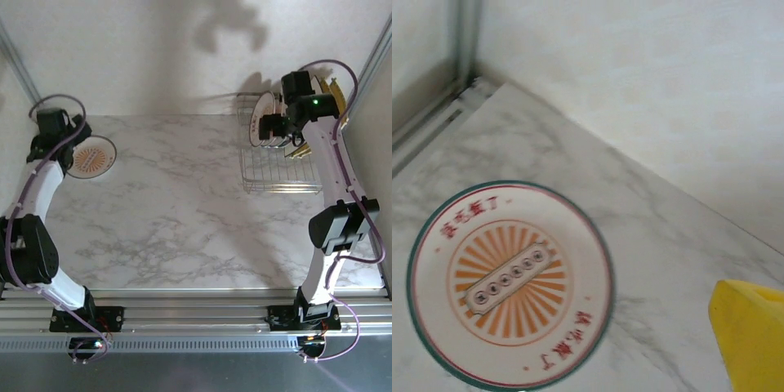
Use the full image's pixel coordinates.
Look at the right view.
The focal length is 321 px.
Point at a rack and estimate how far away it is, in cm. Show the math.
Pixel: (511, 282)
Edge pixels: (468, 306), (547, 249)
Size in pixels = √((547 − 468)² + (306 − 249)²) = 97 px
True size ≈ 9.9 cm
Distance from the camera = focal length × true size ÷ size in pixels = 321 × 9.9 ÷ 97 = 32.8 cm
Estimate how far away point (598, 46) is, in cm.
34.7
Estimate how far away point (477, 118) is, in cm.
40.3
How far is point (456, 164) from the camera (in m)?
0.37
